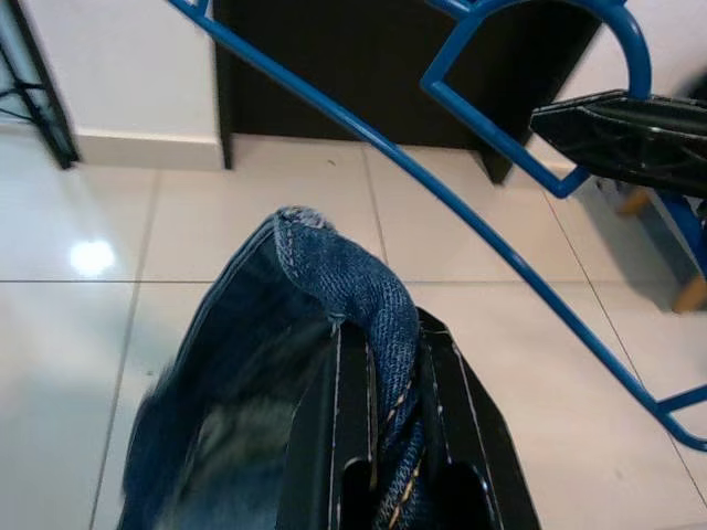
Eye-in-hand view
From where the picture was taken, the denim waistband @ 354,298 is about 4 inches away.
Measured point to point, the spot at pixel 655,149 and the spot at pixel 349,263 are 5 inches apart.
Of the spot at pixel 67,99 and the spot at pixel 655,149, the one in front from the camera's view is the spot at pixel 655,149.
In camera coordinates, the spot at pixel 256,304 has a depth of 6 inches.
